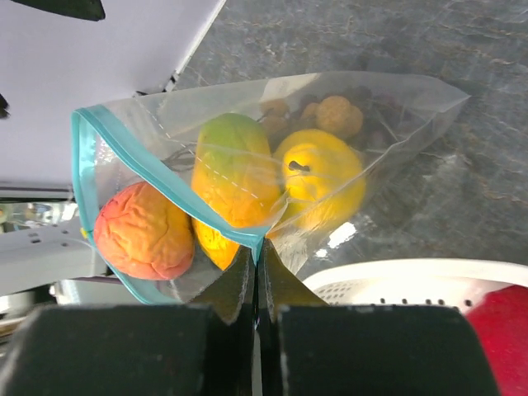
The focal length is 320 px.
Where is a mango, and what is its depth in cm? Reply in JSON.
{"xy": [142, 231], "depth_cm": 19.9}
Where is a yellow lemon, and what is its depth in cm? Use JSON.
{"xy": [322, 168], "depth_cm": 21.6}
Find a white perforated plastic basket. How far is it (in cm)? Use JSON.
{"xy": [450, 282], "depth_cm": 28.5}
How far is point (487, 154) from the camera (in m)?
0.274
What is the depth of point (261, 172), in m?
0.208
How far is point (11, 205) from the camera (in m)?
0.695
